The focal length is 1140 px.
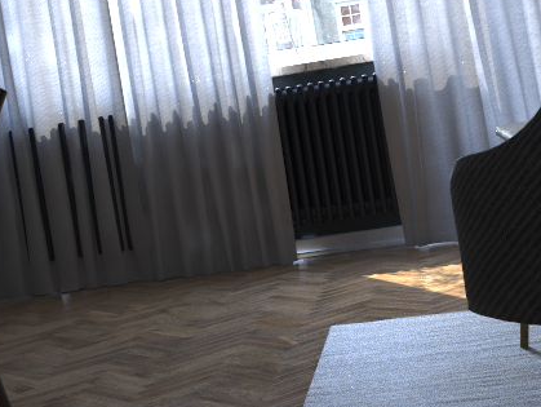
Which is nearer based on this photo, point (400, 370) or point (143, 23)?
point (400, 370)

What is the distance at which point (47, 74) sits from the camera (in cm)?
497

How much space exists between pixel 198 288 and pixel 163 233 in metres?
0.46

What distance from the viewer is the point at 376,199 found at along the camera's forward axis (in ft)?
16.1

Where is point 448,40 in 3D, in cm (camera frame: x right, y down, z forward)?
(73, -67, 472)

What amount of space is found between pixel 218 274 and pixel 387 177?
32.5 inches

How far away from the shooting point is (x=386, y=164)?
15.8 feet

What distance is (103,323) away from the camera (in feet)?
13.4

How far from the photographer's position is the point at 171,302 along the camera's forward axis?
4323mm

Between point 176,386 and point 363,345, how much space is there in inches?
20.4

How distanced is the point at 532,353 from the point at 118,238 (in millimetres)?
2562

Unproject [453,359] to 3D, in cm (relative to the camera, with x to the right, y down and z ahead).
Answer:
(44, 38, 281)

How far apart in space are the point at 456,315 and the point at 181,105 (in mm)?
1919

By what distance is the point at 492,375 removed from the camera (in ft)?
8.59

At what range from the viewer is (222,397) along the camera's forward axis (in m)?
2.79

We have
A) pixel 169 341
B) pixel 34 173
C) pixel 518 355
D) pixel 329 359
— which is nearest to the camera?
pixel 518 355

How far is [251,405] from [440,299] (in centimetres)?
112

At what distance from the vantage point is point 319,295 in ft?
13.2

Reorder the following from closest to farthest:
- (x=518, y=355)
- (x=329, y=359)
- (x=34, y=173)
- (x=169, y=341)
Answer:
(x=518, y=355) < (x=329, y=359) < (x=169, y=341) < (x=34, y=173)

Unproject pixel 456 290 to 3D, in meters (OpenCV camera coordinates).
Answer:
(0.60, 0.28, 3.73)

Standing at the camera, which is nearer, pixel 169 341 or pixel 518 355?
pixel 518 355

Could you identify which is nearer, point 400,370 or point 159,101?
point 400,370

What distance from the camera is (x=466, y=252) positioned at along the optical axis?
5.11ft
